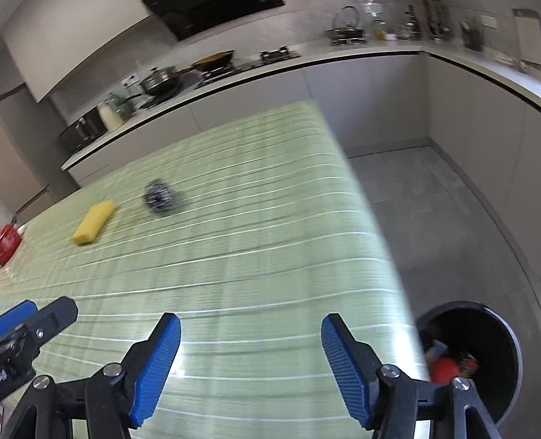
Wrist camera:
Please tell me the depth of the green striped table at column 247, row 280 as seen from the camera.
24.5 centimetres.

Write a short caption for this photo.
A robot gripper reaches over a green striped table in a kitchen with pots and pans on the counter behind it.

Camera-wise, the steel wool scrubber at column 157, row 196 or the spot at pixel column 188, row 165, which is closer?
The steel wool scrubber at column 157, row 196.

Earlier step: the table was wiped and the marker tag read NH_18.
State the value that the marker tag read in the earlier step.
NH_18

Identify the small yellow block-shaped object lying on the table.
It looks like a yellow sponge.

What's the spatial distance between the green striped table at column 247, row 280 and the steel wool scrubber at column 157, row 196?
21.0 centimetres.

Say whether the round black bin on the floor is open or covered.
The black bin is open at the top, with some items visible inside.

